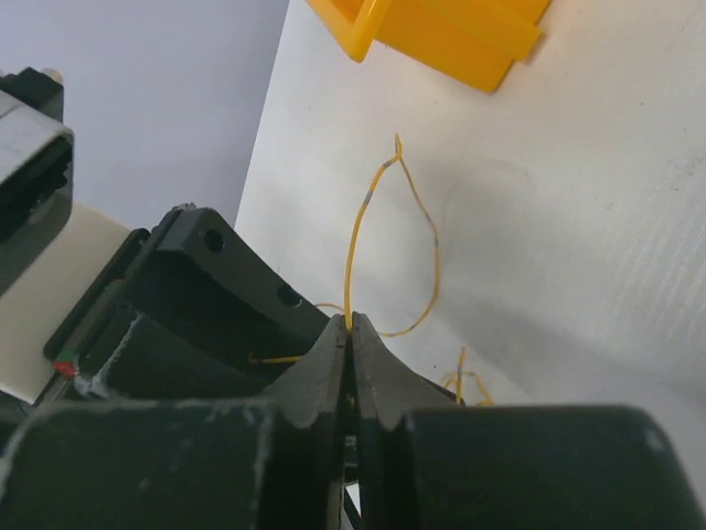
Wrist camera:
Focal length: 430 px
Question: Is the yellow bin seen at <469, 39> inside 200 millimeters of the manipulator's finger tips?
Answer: Yes

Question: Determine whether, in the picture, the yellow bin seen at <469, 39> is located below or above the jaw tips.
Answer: Above

